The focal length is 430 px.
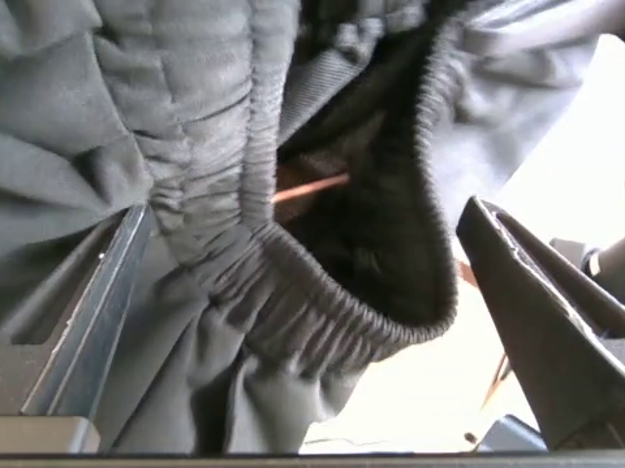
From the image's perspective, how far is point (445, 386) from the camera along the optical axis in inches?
18.30

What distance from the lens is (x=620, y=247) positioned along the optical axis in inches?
18.25

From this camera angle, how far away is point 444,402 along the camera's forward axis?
0.453 meters

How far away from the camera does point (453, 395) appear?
1.503 ft

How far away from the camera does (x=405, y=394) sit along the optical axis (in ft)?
1.489

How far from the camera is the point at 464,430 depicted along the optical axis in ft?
1.422

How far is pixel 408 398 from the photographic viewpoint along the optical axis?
0.452m
